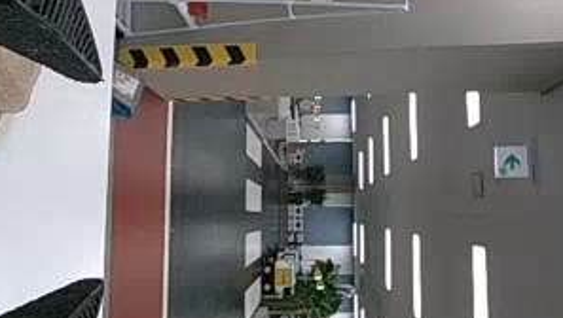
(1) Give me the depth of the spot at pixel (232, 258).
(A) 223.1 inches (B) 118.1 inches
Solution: A
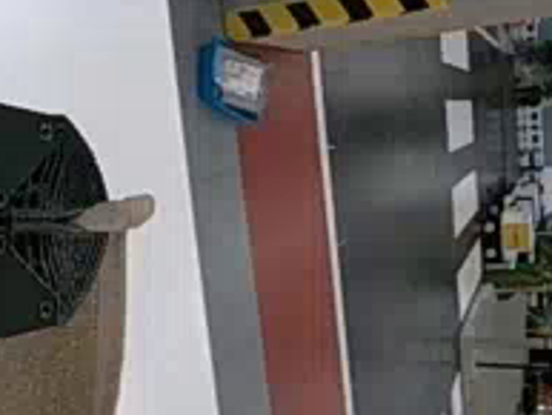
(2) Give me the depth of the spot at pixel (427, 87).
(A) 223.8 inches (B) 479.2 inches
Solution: A
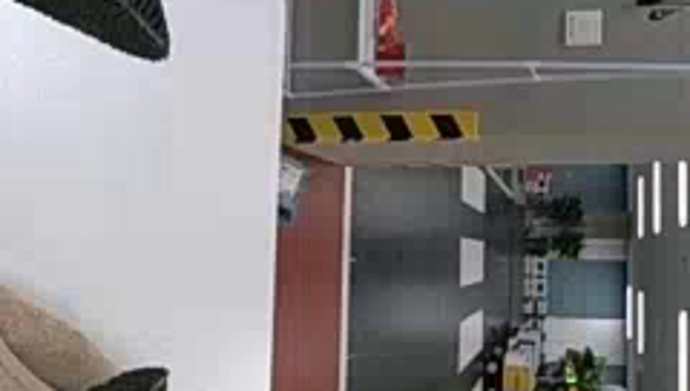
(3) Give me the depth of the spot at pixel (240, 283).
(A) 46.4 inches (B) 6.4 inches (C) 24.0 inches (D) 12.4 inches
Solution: C
